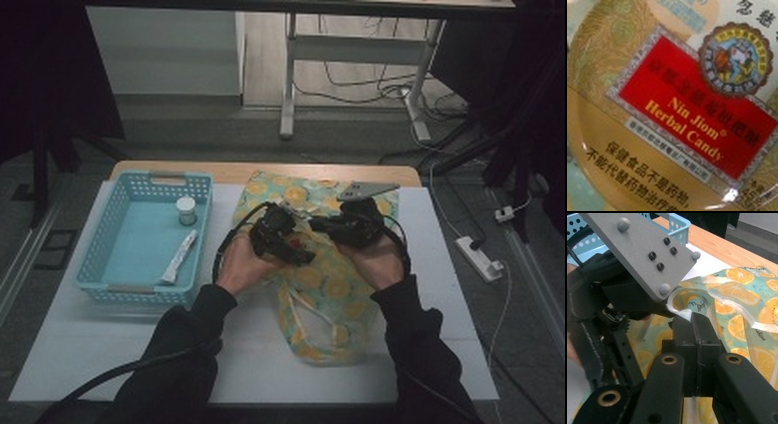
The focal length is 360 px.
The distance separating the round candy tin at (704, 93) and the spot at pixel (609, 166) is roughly 26 mm.
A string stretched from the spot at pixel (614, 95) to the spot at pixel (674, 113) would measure 13 mm.
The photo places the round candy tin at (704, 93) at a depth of 77 mm.
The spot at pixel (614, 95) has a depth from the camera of 77 mm.
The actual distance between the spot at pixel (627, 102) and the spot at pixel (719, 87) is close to 20 mm.
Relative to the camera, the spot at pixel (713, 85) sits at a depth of 77 mm.
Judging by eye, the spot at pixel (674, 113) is 78 mm from the camera.
